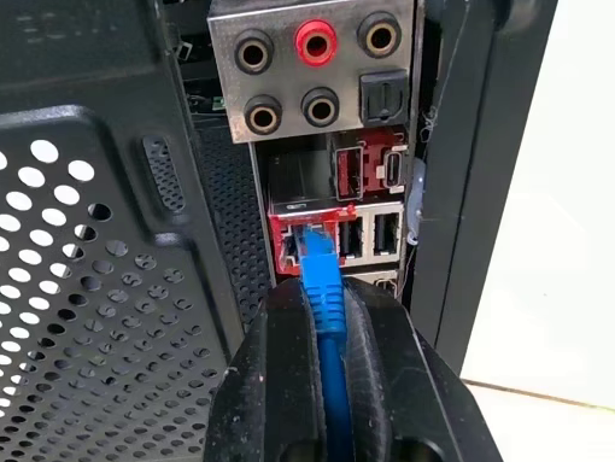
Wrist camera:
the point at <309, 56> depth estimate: 9.0 centimeters
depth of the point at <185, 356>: 14.3 centimeters
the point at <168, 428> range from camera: 17.0 centimeters
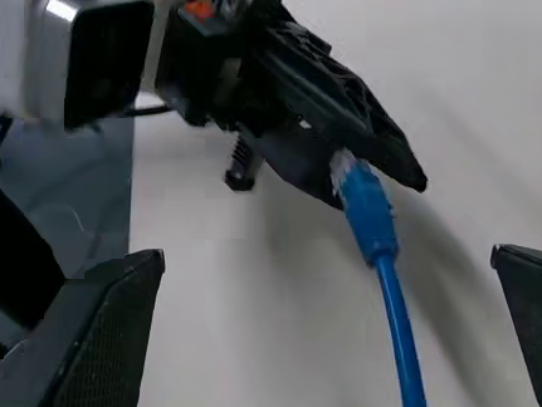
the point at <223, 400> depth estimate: 18.9 centimeters
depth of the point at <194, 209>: 27.3 centimeters
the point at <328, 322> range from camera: 19.6 centimeters
